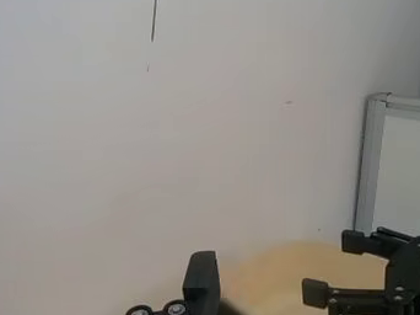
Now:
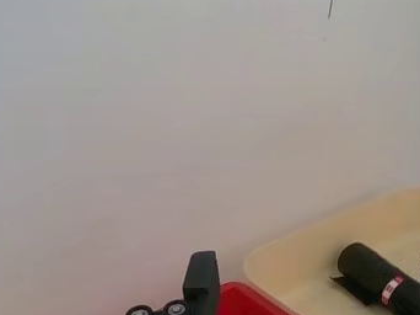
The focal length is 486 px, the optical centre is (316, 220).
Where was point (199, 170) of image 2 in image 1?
out of view
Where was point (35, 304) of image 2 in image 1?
out of view
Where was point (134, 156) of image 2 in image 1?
out of view
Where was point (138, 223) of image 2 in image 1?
out of view
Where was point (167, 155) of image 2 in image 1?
out of view
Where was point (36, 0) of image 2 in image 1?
out of view
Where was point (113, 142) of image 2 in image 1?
out of view
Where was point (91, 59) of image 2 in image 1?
out of view
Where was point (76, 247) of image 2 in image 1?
out of view
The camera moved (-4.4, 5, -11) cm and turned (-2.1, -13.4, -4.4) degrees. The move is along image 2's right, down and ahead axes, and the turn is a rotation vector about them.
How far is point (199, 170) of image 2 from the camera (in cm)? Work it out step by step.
Same point in image 1: out of view, so can't triangulate
Estimated depth ≈ 48.2 cm
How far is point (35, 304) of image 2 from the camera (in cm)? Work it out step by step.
Same point in image 1: out of view, so can't triangulate
Estimated depth ≈ 39.9 cm
